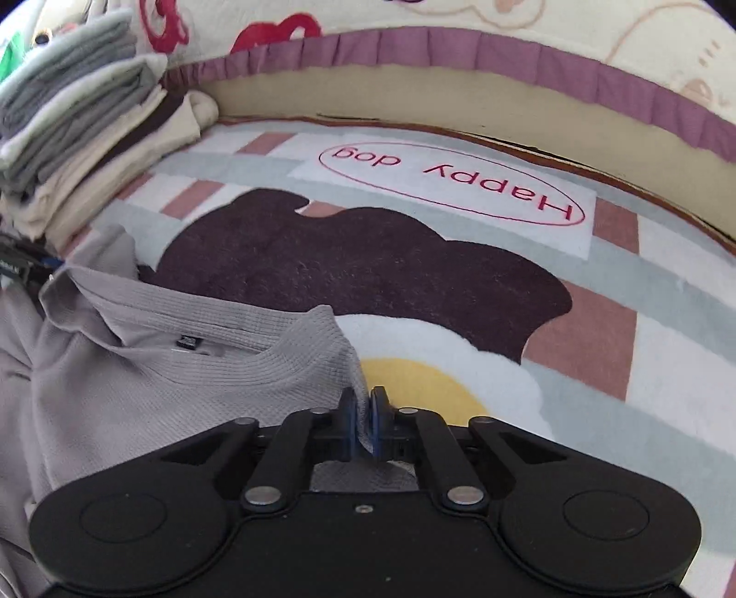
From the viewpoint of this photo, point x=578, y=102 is 23 centimeters away.
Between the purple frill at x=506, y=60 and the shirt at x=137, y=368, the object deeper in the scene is the purple frill.
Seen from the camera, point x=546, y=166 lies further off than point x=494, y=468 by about 21 centimeters.
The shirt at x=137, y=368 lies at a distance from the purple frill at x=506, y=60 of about 39 centimeters.
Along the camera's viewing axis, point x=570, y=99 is 23 centimeters out.
